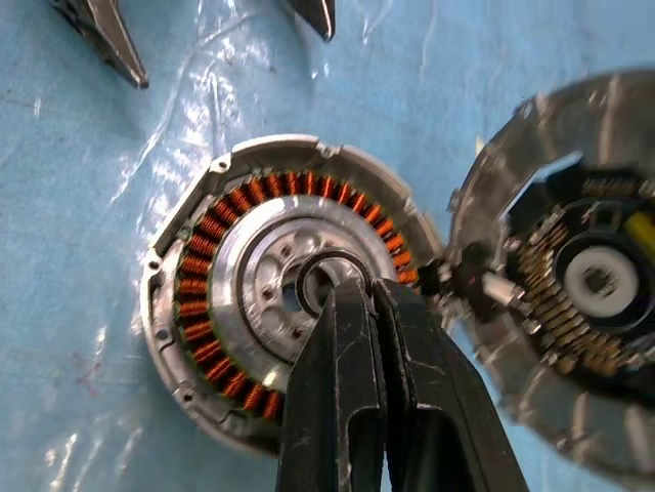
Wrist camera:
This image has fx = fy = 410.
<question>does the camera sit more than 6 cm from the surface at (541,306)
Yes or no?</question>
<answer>yes</answer>
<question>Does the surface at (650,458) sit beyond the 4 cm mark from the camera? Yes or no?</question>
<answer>yes</answer>
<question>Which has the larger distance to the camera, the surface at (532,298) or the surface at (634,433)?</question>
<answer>the surface at (532,298)</answer>
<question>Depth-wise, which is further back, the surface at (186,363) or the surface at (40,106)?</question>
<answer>the surface at (40,106)</answer>
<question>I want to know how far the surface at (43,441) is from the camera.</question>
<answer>11.4 cm</answer>
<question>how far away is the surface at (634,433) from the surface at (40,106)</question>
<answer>19.0 cm</answer>
